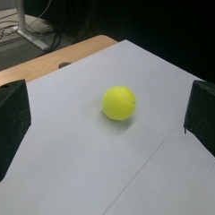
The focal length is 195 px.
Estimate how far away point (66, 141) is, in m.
0.340
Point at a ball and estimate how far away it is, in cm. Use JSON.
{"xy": [119, 103], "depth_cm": 35.3}
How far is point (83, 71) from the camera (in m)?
0.502
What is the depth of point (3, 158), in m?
0.076
